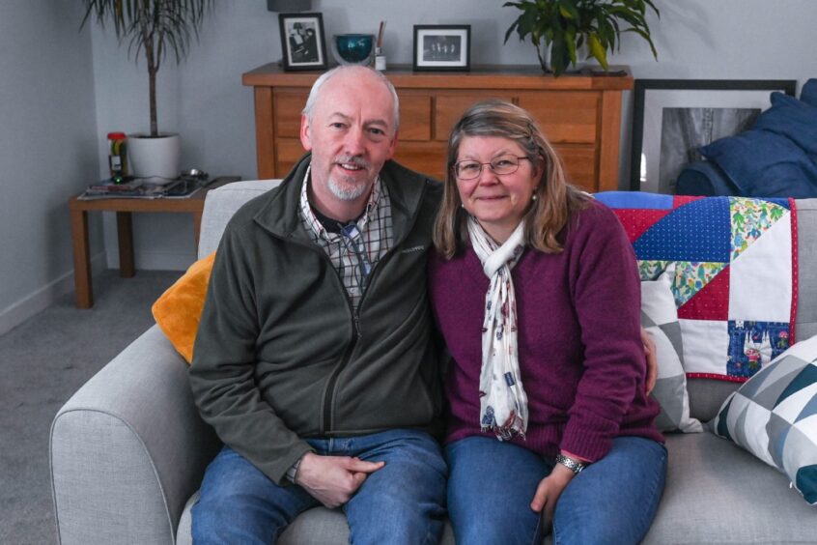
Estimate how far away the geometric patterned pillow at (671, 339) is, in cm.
196.0
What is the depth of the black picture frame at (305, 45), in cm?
405.9
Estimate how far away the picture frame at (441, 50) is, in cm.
404.3
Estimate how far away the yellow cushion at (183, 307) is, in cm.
194.0
